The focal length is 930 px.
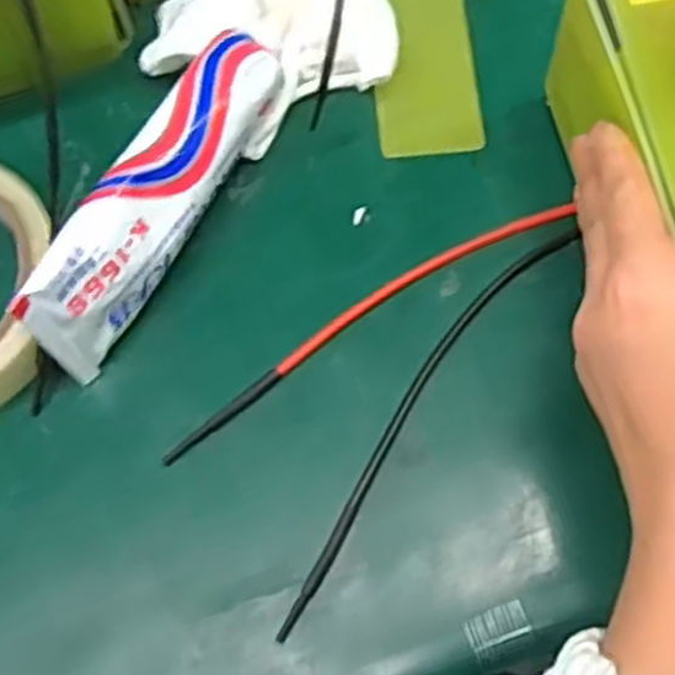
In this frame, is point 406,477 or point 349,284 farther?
point 349,284

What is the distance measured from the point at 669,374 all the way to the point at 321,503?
0.13 metres

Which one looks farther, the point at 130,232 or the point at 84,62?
the point at 84,62

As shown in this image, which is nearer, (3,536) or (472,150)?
(3,536)

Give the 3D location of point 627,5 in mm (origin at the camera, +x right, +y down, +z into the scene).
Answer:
(92, -105, 291)

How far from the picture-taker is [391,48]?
36.7 cm

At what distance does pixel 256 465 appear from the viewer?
31.9cm

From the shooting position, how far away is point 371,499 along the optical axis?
31.2 centimetres

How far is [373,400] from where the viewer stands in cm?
32.4

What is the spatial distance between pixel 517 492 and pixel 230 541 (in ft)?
0.32

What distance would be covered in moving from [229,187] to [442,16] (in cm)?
11.6

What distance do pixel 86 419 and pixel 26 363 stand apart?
0.093 ft

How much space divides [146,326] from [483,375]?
0.12 m

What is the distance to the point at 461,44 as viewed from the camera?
38.1cm

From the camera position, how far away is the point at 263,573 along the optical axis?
30.6 centimetres

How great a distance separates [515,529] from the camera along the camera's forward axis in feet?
1.00

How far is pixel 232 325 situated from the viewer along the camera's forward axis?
0.34 meters

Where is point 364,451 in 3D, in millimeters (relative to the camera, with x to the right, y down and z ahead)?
(9, 39, 318)

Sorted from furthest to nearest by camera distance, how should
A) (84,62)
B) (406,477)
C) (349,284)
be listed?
(84,62), (349,284), (406,477)

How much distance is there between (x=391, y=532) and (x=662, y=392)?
0.360 ft

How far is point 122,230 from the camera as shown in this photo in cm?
31.8

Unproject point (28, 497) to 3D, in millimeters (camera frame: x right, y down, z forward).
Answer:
(-105, 55, 323)

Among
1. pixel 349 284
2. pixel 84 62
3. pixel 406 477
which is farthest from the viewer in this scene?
pixel 84 62
